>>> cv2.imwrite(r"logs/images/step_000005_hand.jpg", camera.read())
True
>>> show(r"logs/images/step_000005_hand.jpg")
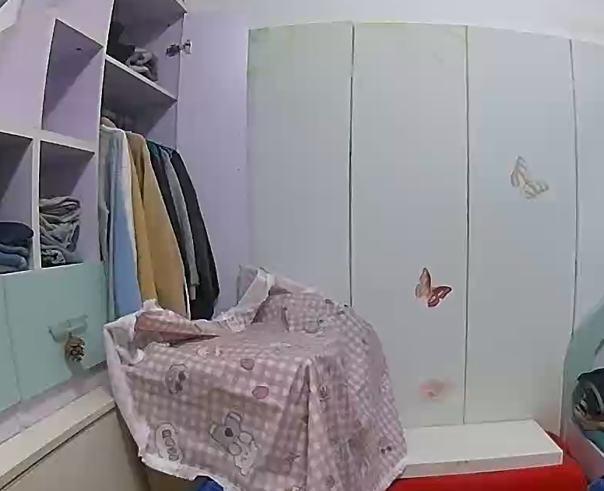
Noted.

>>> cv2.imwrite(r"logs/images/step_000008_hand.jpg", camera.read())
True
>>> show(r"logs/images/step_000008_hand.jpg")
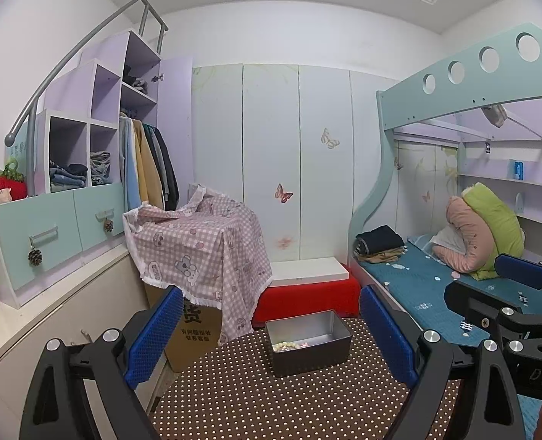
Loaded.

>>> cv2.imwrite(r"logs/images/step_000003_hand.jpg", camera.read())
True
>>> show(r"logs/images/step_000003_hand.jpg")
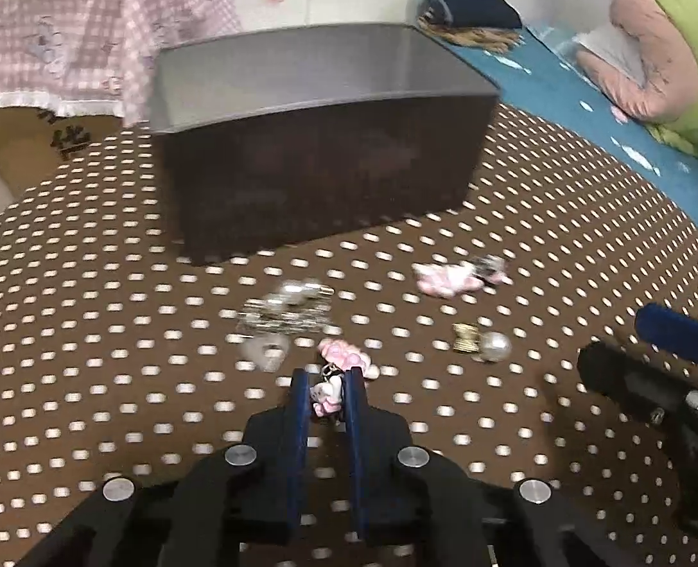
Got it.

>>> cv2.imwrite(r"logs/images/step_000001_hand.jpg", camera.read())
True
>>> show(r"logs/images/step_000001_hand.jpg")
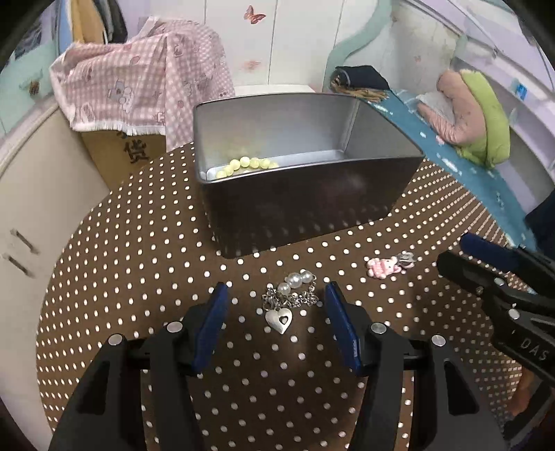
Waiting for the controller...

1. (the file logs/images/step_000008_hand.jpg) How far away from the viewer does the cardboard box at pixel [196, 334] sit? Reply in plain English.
Looks like 1.02 meters.
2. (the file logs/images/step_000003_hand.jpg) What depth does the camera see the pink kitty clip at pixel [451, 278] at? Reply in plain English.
0.16 meters.
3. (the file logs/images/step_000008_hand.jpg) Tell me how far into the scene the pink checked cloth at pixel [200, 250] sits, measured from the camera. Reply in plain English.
Roughly 0.89 meters from the viewpoint.
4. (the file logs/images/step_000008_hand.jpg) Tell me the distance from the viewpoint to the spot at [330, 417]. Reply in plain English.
About 0.25 meters.
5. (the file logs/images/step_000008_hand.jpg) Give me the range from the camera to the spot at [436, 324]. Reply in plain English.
Roughly 0.75 meters.
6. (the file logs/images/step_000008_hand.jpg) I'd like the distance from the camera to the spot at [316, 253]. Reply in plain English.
That's 1.75 meters.
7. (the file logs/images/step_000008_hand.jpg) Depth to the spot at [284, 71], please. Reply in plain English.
Its depth is about 1.48 meters.
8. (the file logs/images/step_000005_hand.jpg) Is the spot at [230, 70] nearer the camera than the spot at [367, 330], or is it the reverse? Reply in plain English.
The spot at [367, 330].
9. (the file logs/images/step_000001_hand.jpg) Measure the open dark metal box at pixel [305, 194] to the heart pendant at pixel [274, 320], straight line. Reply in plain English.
Estimated: 0.07 meters.
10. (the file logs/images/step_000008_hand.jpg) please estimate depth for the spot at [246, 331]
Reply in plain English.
It's 0.92 meters away.
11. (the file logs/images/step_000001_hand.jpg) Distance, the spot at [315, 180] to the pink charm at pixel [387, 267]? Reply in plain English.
About 0.08 meters.
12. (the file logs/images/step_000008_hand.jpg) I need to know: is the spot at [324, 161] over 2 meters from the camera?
No.
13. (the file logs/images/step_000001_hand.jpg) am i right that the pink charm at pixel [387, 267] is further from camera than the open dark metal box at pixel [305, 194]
Yes.
